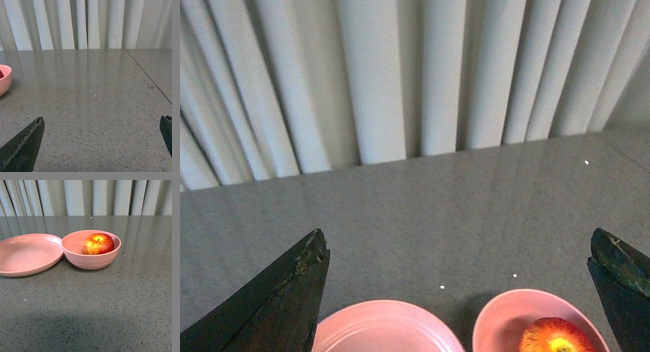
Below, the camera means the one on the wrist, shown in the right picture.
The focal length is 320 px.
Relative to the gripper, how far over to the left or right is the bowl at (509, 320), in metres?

0.086 m right

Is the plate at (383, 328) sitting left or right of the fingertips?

Left

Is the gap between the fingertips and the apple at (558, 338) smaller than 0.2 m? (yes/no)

No

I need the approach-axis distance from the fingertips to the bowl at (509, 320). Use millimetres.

141 mm

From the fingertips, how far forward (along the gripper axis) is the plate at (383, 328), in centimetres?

14.1 cm

